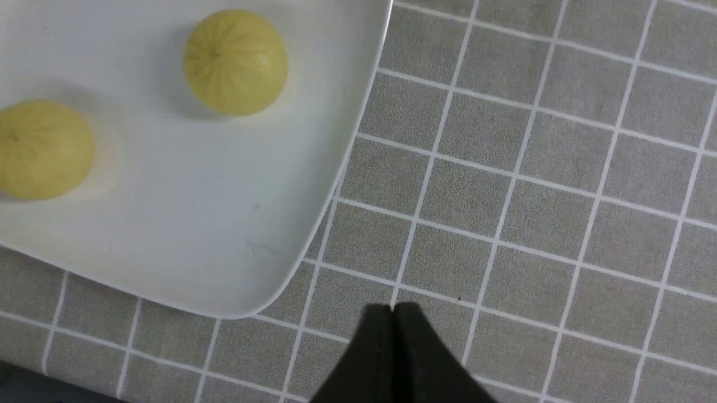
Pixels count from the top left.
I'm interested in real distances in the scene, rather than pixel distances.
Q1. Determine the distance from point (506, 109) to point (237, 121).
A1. Estimated: 0.157 m.

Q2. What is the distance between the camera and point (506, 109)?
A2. It's about 0.294 m away.

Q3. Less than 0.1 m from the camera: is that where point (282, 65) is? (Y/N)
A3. N

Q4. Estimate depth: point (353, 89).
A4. I'd say 0.285 m.

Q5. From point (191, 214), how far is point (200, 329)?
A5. Approximately 0.069 m.

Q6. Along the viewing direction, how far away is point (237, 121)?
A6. Depth: 0.298 m.

